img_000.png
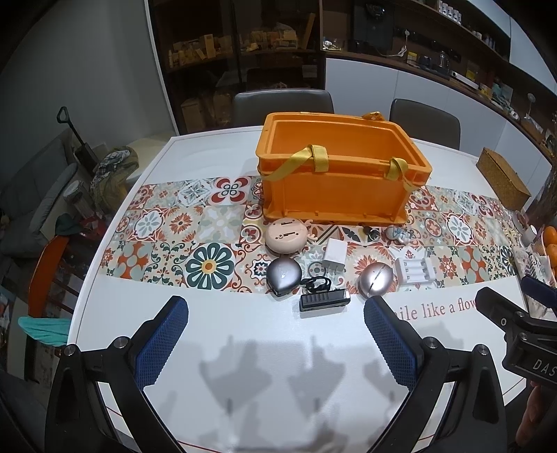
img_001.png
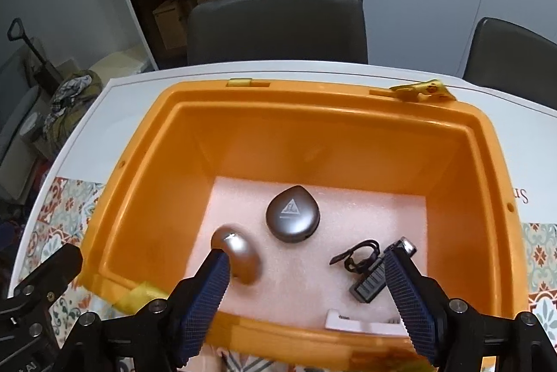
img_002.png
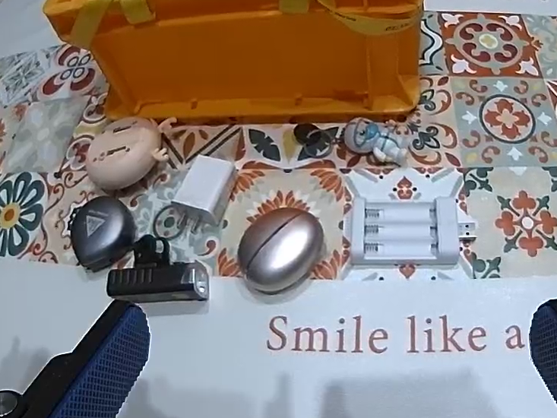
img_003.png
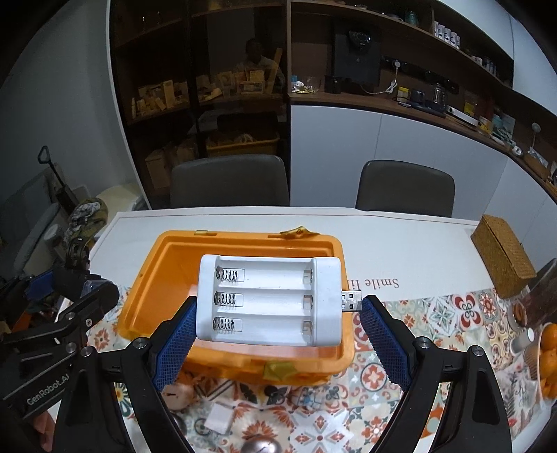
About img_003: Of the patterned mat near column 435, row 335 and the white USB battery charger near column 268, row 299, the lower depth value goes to the white USB battery charger.
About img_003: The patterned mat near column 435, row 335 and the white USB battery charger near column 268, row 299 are 0.415 metres apart.
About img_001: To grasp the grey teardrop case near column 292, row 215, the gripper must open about 0.055 metres.
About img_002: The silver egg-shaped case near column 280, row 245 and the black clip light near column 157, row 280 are 0.090 metres apart.
